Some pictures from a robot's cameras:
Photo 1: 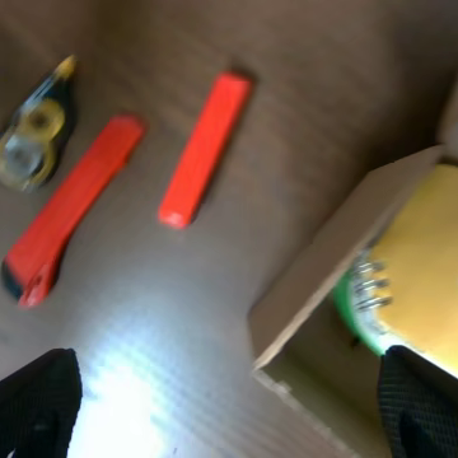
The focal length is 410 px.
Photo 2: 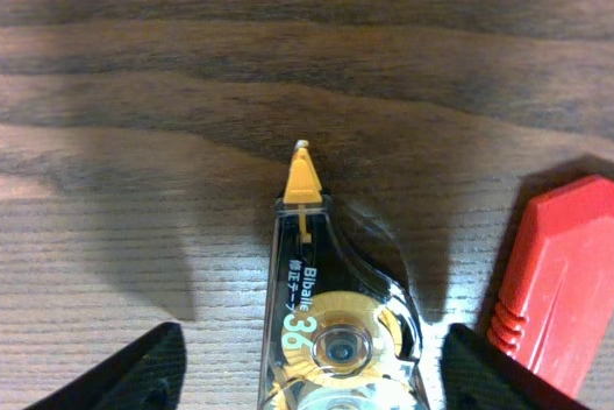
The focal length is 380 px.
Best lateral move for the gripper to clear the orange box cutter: left.
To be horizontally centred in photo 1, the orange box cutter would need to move right.
